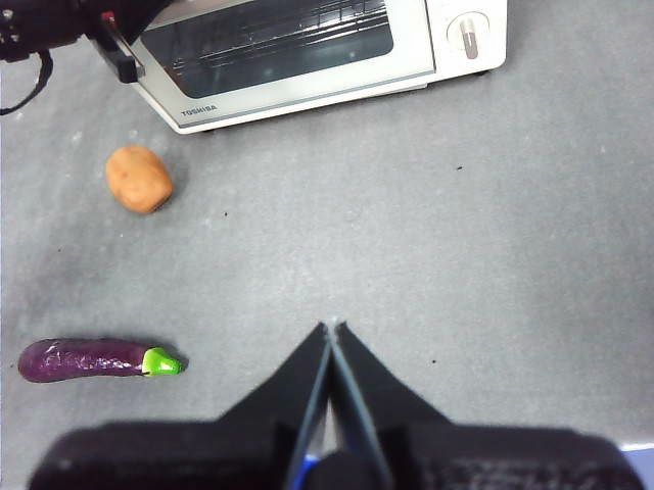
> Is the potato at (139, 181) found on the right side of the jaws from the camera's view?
Nope.
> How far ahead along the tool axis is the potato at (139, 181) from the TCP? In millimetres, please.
360mm.
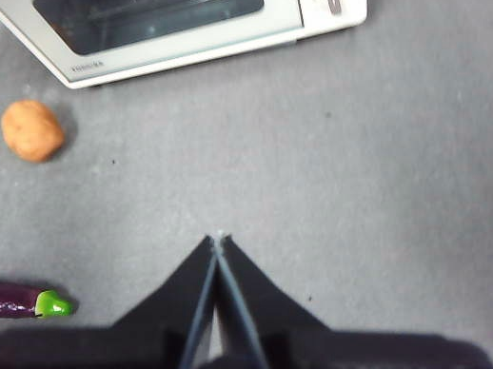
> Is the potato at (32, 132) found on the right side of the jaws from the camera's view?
Nope.
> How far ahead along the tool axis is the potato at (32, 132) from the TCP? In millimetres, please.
349mm.
